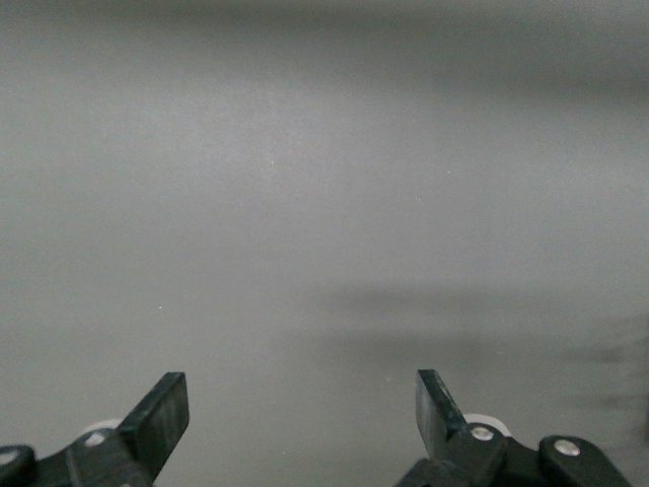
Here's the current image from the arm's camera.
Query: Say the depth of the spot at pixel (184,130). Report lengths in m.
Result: 0.505m.
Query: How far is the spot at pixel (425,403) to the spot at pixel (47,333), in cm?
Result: About 58.8cm, straight-line.
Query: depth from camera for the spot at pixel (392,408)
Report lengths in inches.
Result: Somewhere near 21.6in.
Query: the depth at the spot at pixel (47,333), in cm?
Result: It's about 54.0cm away.
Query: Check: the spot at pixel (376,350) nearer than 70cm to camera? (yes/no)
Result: Yes.
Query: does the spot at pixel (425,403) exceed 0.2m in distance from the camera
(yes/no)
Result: No.
